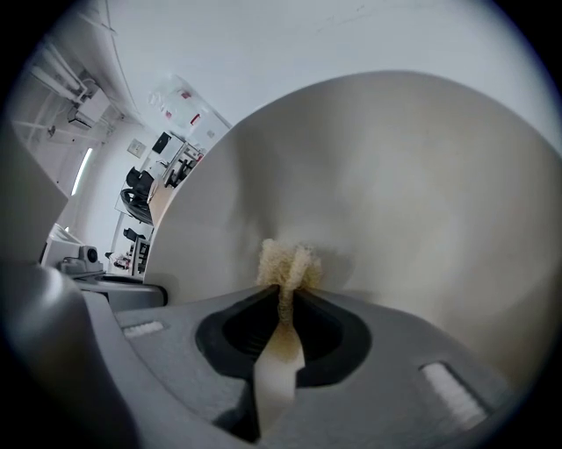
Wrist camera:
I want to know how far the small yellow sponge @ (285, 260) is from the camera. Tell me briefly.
The depth is 116 mm.
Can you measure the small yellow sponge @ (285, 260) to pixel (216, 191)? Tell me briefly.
Approximately 94 mm.
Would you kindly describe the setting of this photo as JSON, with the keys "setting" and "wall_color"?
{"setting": "indoor room that looks like an office or lab", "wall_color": "white"}
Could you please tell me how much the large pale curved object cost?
I'm afraid I can't tell its price from a photo.
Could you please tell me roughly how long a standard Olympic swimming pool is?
A standard Olympic swimming pool is 50 metres long.
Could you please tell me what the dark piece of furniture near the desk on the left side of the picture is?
It looks like a black office chair.
